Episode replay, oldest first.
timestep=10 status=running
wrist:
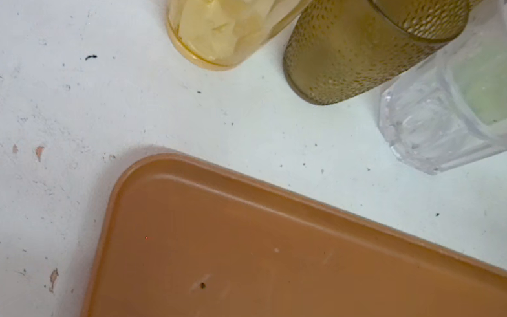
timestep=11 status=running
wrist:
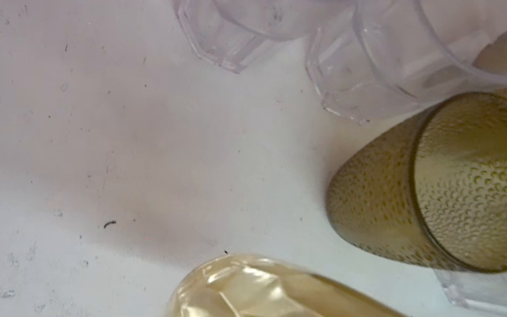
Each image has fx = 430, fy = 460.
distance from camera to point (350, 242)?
~0.276 meters

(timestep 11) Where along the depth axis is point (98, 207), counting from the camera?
~0.223 meters

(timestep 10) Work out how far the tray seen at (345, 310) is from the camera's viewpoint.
~0.264 meters

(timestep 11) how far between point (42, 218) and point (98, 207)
~0.030 meters

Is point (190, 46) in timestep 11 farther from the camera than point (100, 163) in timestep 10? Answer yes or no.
Yes

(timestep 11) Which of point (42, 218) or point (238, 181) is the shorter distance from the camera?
Point (42, 218)

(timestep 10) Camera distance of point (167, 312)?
~0.210 meters

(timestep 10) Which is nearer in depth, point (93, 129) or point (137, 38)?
Point (93, 129)

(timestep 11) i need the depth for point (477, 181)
~0.262 meters

